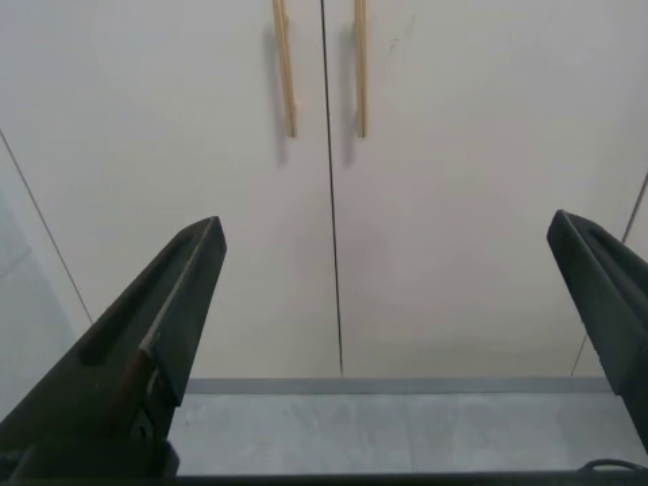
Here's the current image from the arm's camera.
### Would you say the surface at column 131, row 119 or the grey plinth at pixel column 467, row 386 is farther from the camera?
the grey plinth at pixel column 467, row 386

### The surface at column 535, row 389 and the surface at column 605, row 20: which one is nearer to the camera?
the surface at column 605, row 20

### From where this photo was taken, how far away is the grey floor at pixel column 385, row 439, in centimetres? Roughly is fine.
77 cm

### What is the distance between the camera and the surface at column 542, row 365, in centimetres? Roughly is fine.
72 cm

### Does the surface at column 27, row 110 or the surface at column 331, row 421 sit farther from the camera?
the surface at column 331, row 421

### Estimate the distance between the camera and the surface at column 43, row 83. (in centimetres) Roughly is fine.
52 cm

### I'd like to know the distance between the grey plinth at pixel column 467, row 386 and the grey floor at pixel column 385, row 439. (in centimetres) Roughly is fine.
18 cm

